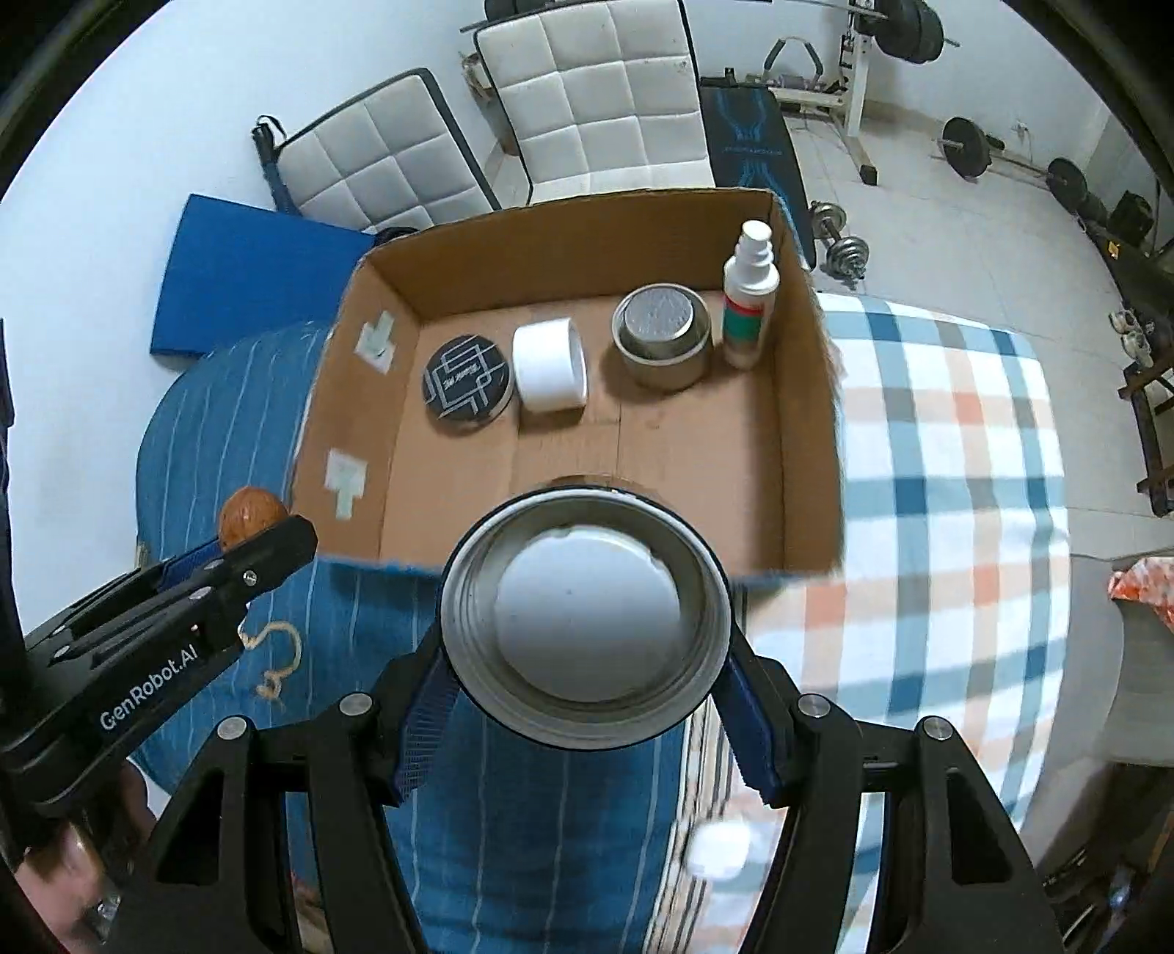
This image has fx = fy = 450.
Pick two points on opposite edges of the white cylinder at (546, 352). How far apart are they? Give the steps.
Actual size ≈ 6.2 cm
Endpoints: (542, 321), (556, 410)
Apparent size = sqrt((556 - 542)^2 + (410 - 321)^2) = 90 px
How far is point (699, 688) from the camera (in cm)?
8.8
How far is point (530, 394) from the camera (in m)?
0.29
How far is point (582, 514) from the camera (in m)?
0.09
